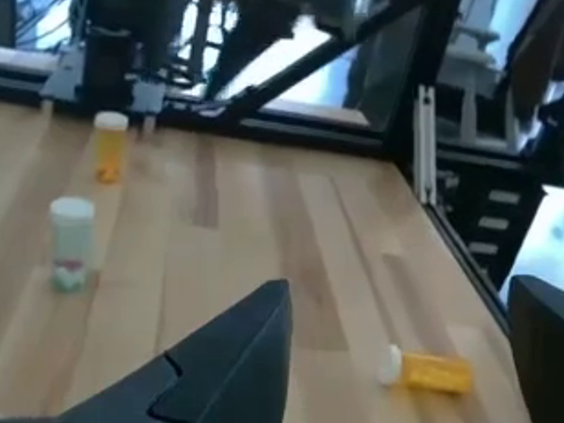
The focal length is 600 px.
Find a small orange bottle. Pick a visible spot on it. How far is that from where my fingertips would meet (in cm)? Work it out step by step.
Where the fingertips would meet: at (399, 305), depth ≈ 11.0 cm
Small orange bottle: at (434, 372), depth ≈ 40.8 cm
Forward = object depth - fingertip depth = 40.8 - 11.0 = 29.8 cm
Right of the fingertips ≈ 5.2 cm
Down from the fingertips ≈ 9.9 cm
Distance = √(forward² + right² + down²) = √(29.8² + 5.2² + 9.9²) = 31.8 cm
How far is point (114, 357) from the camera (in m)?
0.367
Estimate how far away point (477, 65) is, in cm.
225.5
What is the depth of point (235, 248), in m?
0.512
